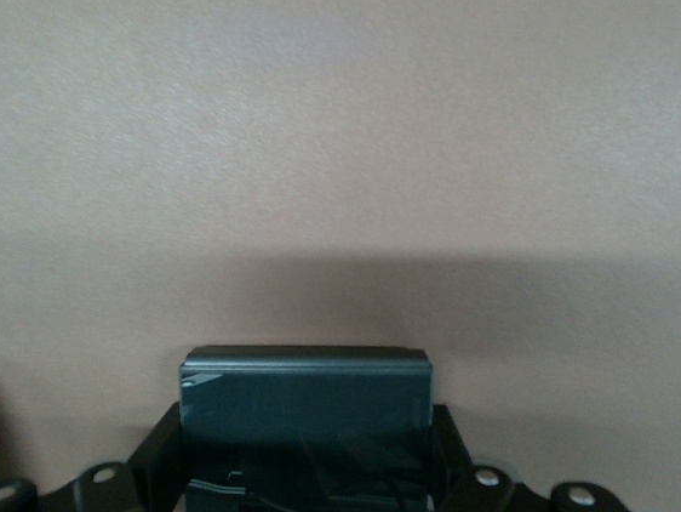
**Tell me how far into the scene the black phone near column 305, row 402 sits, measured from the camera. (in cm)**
About 13.2 cm.

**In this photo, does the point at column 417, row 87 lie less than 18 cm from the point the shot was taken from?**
Yes.

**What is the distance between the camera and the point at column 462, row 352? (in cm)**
About 14.8 cm.

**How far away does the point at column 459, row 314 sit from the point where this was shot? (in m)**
About 0.147 m.

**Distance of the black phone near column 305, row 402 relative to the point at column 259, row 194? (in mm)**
About 62 mm.

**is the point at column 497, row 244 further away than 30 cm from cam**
No.

